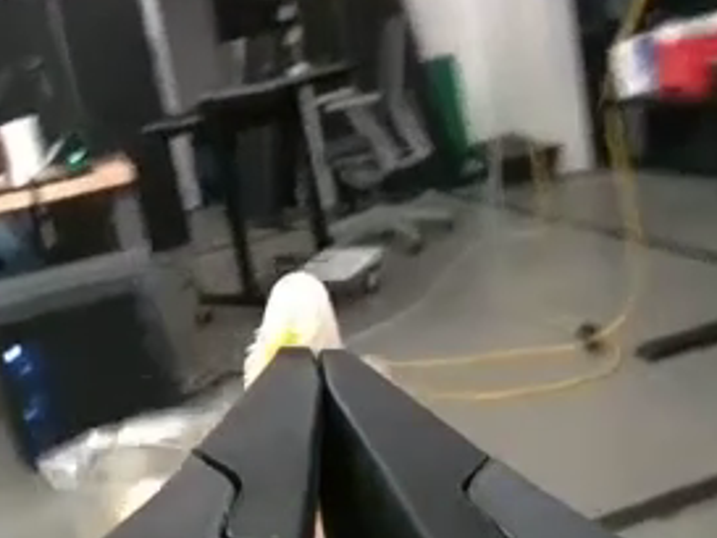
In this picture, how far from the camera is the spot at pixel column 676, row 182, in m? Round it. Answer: About 4.73 m.
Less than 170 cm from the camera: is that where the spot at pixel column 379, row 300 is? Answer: no
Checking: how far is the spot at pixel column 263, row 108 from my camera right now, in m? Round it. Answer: Maybe 3.38 m.
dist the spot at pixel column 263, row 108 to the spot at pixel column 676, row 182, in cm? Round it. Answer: 244 cm
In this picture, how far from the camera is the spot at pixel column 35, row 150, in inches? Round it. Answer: I'd say 108 in.
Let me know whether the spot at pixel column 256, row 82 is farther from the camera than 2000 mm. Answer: yes
